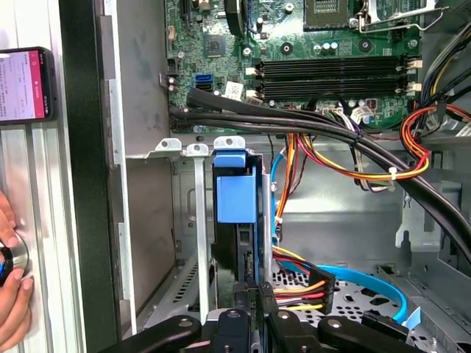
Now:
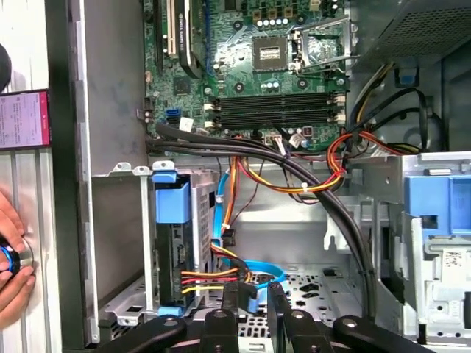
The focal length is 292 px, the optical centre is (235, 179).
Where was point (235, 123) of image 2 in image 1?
[282, 92]
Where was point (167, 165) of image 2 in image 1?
[235, 143]
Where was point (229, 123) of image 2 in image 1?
[275, 92]
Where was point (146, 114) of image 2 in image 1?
[171, 80]
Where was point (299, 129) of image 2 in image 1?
[361, 102]
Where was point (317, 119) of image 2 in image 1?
[382, 90]
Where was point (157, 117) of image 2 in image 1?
[182, 84]
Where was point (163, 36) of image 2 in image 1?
out of view
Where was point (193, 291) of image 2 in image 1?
hidden
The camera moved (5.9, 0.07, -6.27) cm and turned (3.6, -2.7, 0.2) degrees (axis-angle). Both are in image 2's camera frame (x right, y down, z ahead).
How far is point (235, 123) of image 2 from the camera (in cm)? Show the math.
Same point in image 1: (282, 92)
Lens distortion: small
Without the rotation = (282, 92) rotated by (-3.6, 2.7, -0.2) degrees = (295, 111)
Shift in x = 295 - 235 = 60 px
Pixels from centre = 295 - 235 = 60 px
Depth = (focal length * move right - pixels from centre * move ahead) / shift = (292 * 5.9 - 60 * (-6.27)) / 60 = (1722.8 - (-376.2)) / 60 = 2099 / 60 = 35.0 cm
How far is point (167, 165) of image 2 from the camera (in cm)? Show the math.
Same point in image 1: (235, 143)
Lens distortion: small
Without the rotation = (235, 143) rotated by (-3.6, 2.7, -0.2) degrees = (249, 161)
Shift in x = 249 - 167 = 82 px
Pixels from centre = 249 - 235 = 14 px
Depth = (focal length * move right - pixels from centre * move ahead) / shift = (292 * 5.9 - 14 * (-6.27)) / 82 = (1722.8 - (-87.78)) / 82 = 1810.58 / 82 = 22.1 cm
